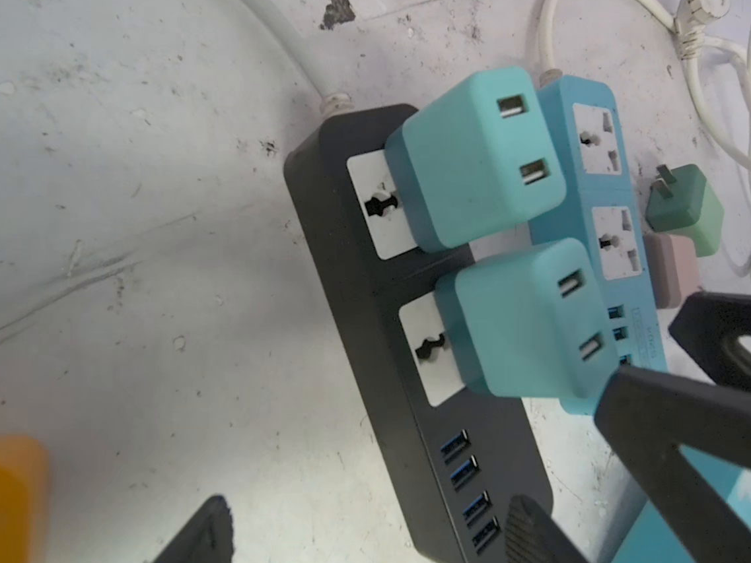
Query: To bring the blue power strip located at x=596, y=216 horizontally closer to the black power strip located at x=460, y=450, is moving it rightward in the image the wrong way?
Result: yes
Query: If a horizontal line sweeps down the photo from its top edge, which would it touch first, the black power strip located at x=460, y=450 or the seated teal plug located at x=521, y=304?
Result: the seated teal plug
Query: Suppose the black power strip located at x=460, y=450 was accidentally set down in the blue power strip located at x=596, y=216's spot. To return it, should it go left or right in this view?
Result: left
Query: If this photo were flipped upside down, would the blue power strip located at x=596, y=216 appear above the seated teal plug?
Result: no
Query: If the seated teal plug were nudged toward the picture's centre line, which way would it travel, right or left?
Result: left
